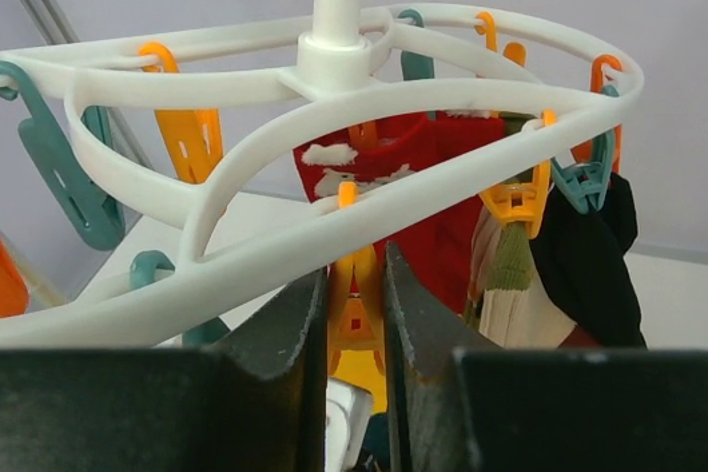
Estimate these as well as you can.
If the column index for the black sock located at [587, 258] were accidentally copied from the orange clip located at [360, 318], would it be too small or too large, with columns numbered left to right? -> Too small.
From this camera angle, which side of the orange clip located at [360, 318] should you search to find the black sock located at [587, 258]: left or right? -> Right.
